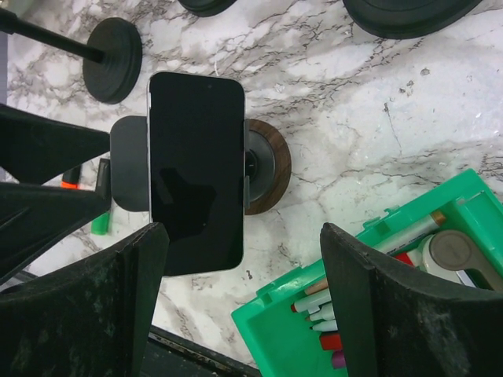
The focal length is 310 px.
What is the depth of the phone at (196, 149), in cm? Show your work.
Physical size ≈ 14.4 cm
Opposite edges: (196, 75), (196, 272)
Apparent size = 272 - 75 = 197 px
Distance from the camera = focal length · physical size / apparent size = 310 · 14.4 / 197 = 22.7 cm
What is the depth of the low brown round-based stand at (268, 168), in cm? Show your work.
Physical size ≈ 8.0 cm
Opposite edges: (268, 210), (269, 124)
Apparent size = √((269 - 268)² + (210 - 124)²) = 86 px
Distance from the camera = focal length · physical size / apparent size = 310 · 8.0 / 86 = 28.8 cm
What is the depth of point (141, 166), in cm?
21.4
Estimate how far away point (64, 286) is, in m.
0.075
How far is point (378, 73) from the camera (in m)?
0.243
